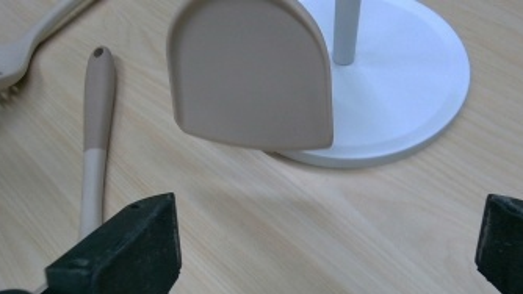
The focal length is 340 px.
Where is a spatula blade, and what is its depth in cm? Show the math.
Location: (252, 74)
Endpoints: (171, 75), (331, 75)
Apparent size = 331 - 171 = 160 px
Physical size ~ 8.7 cm
Depth = focal length * physical size / apparent size = 340 * 8.7 / 160 = 18.5 cm
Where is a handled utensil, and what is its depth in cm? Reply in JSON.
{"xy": [94, 133], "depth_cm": 26.2}
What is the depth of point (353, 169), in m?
0.25
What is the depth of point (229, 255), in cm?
22.2
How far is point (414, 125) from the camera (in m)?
0.25
